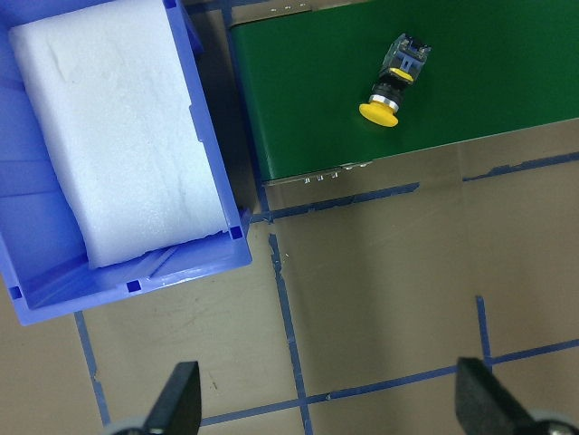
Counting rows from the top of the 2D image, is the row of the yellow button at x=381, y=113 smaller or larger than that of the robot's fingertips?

Smaller.

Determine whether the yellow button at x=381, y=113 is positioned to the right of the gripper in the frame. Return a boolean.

True

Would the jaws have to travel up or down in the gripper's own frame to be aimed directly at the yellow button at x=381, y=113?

Up.

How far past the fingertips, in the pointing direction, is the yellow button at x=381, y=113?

244 mm.

